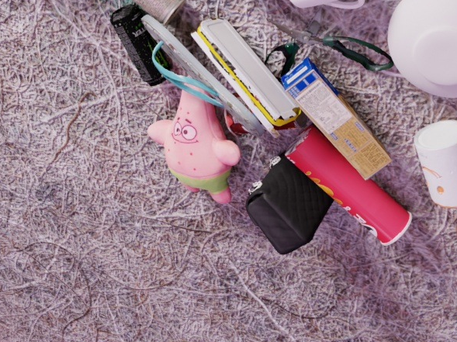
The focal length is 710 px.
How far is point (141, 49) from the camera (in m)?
1.155
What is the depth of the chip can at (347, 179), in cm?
115.8
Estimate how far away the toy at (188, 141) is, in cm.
121.3
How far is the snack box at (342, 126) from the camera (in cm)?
108.3
